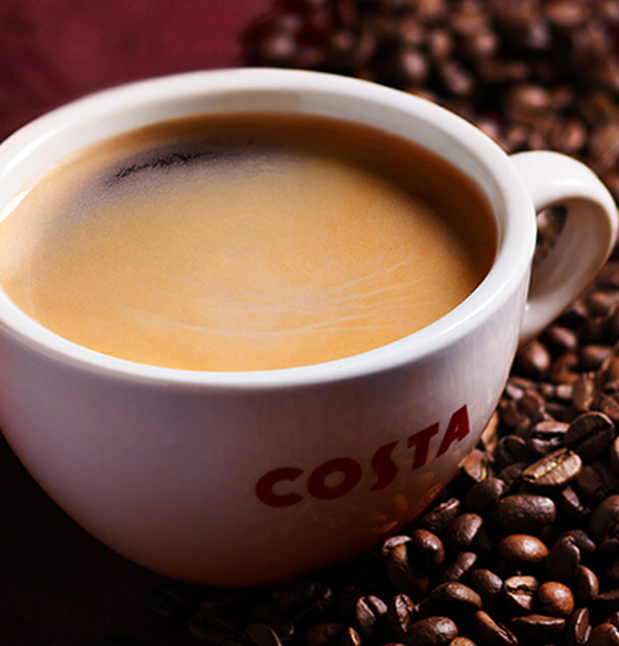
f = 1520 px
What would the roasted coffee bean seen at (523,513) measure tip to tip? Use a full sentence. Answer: The longest visible dimension of the roasted coffee bean seen at (523,513) is 13 mm.
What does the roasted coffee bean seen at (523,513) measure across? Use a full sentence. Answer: The roasted coffee bean seen at (523,513) is roughly 7 mm across.
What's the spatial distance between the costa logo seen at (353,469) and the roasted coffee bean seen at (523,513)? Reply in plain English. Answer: Straight-line distance, the costa logo seen at (353,469) to the roasted coffee bean seen at (523,513): 49 mm.
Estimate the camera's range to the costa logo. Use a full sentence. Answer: Seen from the camera, the costa logo lies at a depth of 258 mm.
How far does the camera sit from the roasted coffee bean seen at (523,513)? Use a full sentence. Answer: The scene depth at the roasted coffee bean seen at (523,513) is 292 mm.
